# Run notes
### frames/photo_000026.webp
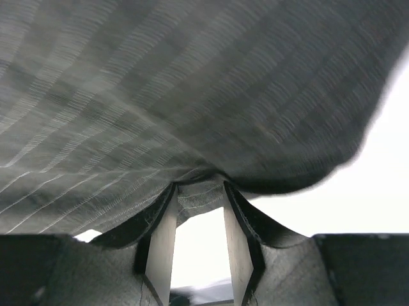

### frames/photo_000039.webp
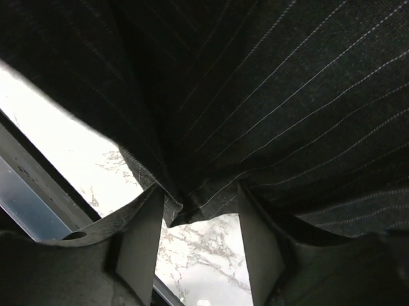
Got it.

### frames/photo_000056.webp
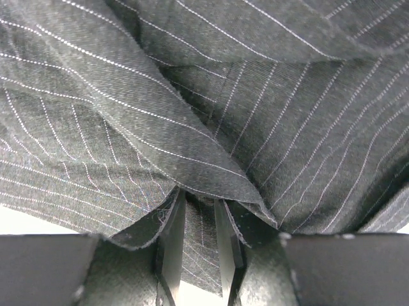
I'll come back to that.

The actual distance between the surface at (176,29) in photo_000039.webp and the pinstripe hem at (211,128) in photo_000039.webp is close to 0.05 m.
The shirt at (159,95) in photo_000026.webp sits 0.11 m from the camera.
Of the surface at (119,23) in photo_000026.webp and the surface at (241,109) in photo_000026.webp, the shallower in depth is the surface at (119,23) in photo_000026.webp.
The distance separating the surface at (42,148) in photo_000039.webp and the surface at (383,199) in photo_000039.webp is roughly 0.36 m.
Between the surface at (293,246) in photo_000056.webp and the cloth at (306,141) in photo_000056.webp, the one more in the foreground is the surface at (293,246) in photo_000056.webp.
